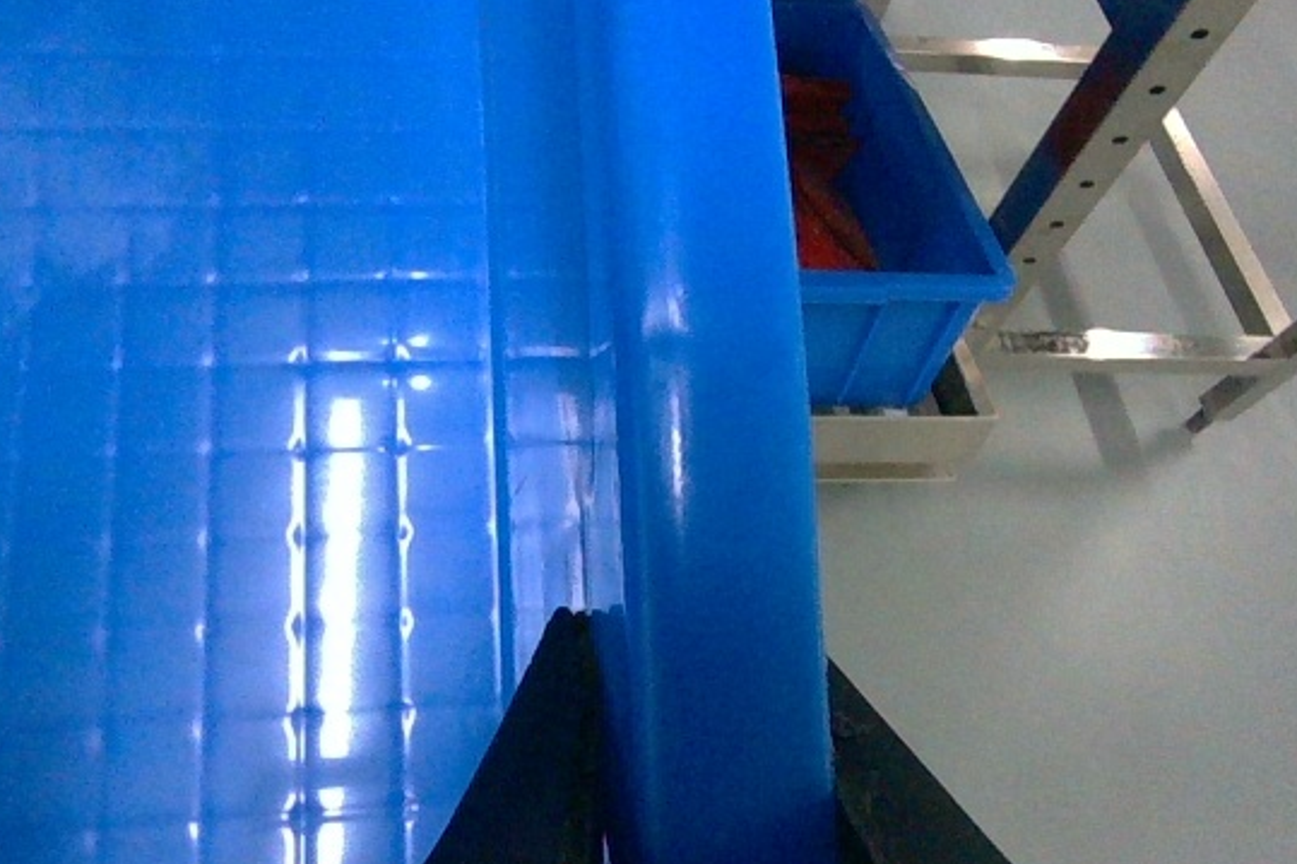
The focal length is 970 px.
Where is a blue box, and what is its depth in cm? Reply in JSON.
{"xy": [881, 328], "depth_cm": 85.8}
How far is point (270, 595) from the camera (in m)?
0.22
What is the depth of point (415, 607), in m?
0.23
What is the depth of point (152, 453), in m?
0.23
